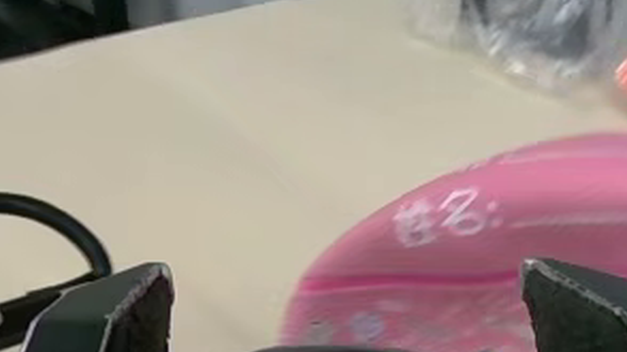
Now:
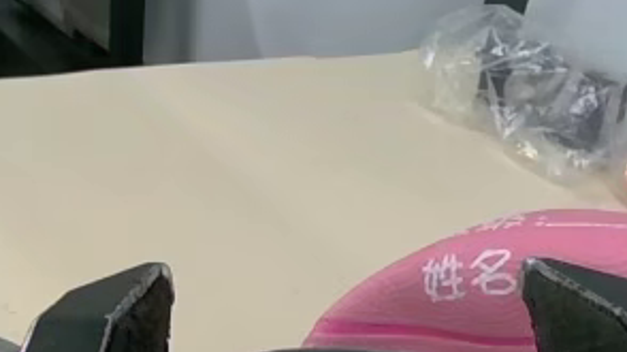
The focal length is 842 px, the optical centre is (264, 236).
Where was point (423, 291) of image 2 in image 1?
[396, 238]
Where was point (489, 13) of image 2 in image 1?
out of view
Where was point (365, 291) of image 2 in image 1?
[343, 245]
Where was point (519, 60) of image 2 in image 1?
out of view
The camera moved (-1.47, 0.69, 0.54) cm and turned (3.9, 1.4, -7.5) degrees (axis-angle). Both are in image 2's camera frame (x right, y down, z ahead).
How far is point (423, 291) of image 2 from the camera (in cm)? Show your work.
Match in image 1: (396, 238)
Lens distortion: small
With the camera's turn undone = (396, 238) rotated by (-3.9, -1.4, 7.5) degrees = (370, 311)
Parallax in x = 370 - 423 = -53 px
Pixels from centre = 370 - 264 = 106 px
Depth = (focal length * move right - pixels from centre * move ahead) / parallax = (842 * (-1.47) - 106 * 0.54) / (-53) = (-1237.74 - 57.24) / (-53) = -1294.98 / (-53) = 24.4 cm
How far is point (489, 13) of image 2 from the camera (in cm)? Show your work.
Match in image 1: out of view, so can't triangulate
Depth by eye ≈ 76.4 cm
